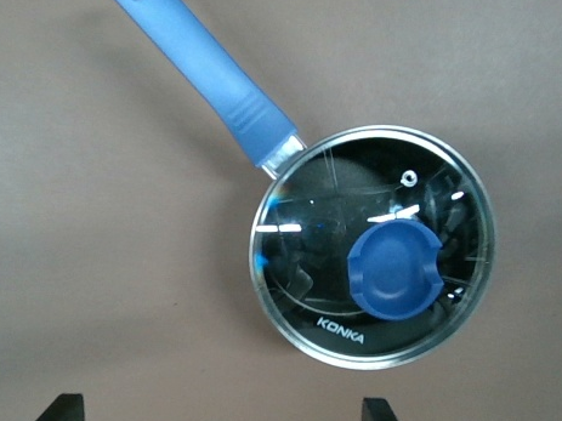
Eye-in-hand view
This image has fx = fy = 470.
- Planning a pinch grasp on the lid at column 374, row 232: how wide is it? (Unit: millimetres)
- 166 millimetres
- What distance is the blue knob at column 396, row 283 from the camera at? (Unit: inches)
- 11.2 inches
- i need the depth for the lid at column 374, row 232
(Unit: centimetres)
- 27.9 centimetres
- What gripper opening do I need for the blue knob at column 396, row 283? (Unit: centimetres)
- 5.2 centimetres
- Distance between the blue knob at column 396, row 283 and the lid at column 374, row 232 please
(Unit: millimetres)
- 35 millimetres
